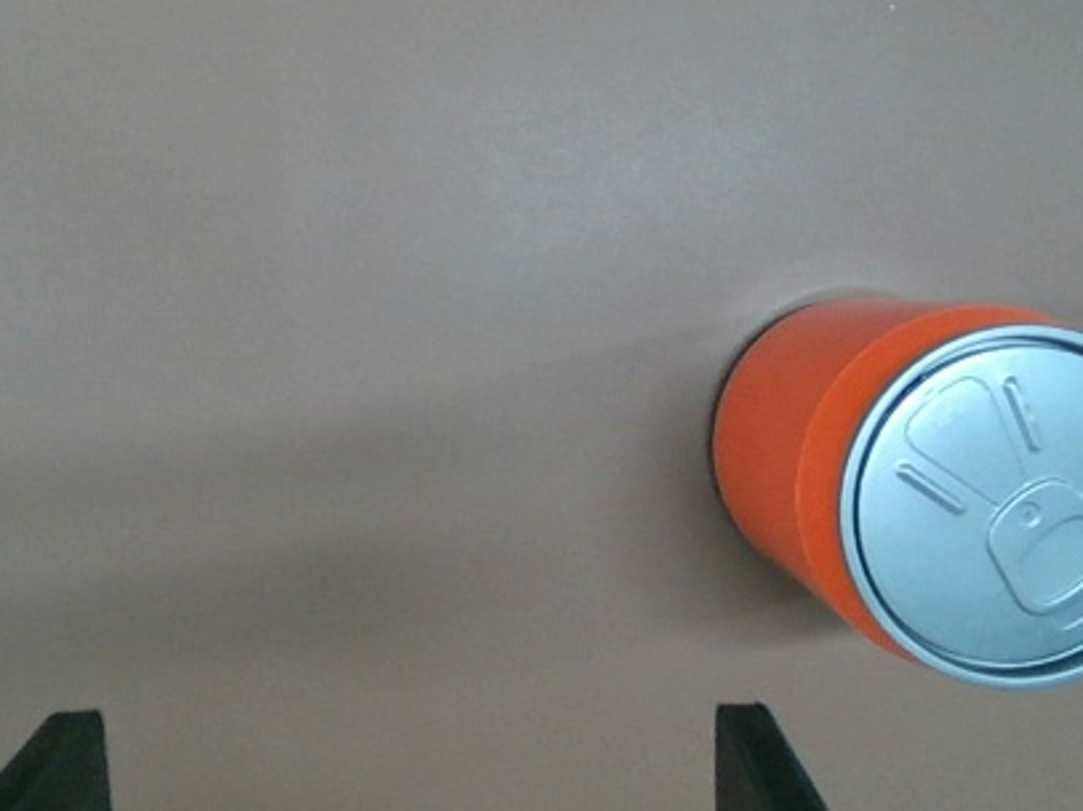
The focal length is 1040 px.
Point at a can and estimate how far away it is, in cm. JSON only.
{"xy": [974, 476], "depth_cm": 46.1}
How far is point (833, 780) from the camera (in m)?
0.67
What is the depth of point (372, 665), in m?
0.66
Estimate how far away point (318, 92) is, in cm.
63.5
